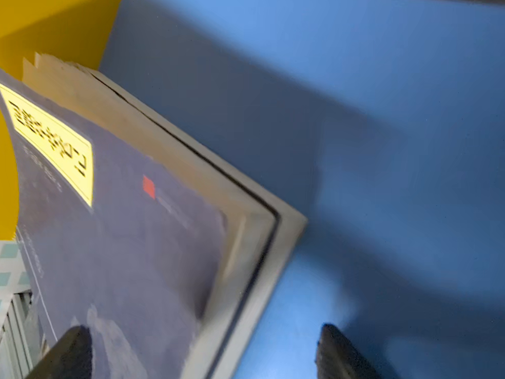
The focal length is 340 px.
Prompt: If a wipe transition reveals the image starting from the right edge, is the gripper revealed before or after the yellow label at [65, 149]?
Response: Before

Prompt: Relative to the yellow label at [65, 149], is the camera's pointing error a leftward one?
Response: No

